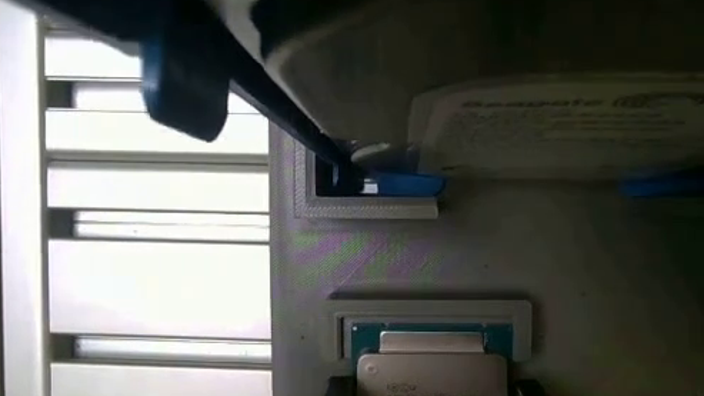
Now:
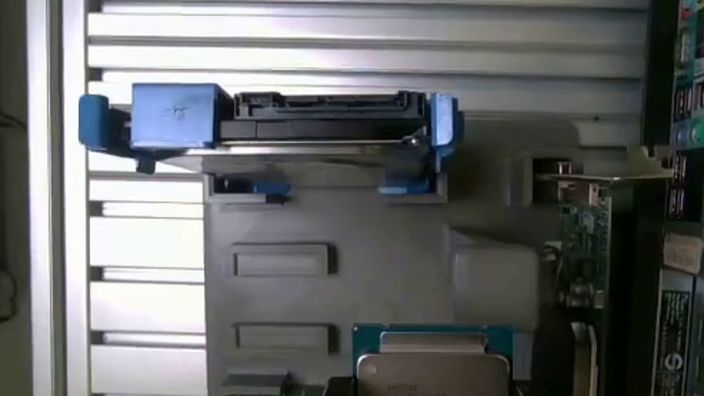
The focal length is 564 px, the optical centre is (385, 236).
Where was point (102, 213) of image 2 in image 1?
[69, 234]
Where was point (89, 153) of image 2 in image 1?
[46, 117]
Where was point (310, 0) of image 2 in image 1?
out of view
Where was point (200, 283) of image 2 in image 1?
[263, 368]
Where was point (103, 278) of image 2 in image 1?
[76, 354]
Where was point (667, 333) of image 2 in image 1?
out of view
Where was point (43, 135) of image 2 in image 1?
out of view
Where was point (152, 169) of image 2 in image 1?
[222, 100]
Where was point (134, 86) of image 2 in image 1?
out of view
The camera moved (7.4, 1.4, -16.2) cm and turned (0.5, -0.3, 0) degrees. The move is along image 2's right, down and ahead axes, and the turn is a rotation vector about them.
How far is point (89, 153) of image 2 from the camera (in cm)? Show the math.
Same point in image 1: (46, 117)
Lens distortion: small
With the camera's turn undone = (46, 117) rotated by (-0.5, 0.3, 0) degrees = (51, 122)
Parallax in x = 51 − 89 = -38 px
Pixels from centre = 51 − 385 = -334 px
Depth = (focal length × move right − pixels from centre × move ahead) / parallax = (564 × 7.4 − (-334) × (-16.2)) / (-38) = (4173.6 − 5410.8) / (-38) = -1237.2 / (-38) = 32.6 cm
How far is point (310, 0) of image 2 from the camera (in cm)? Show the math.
Same point in image 1: out of view, so can't triangulate
Estimated depth ≈ 32.5 cm
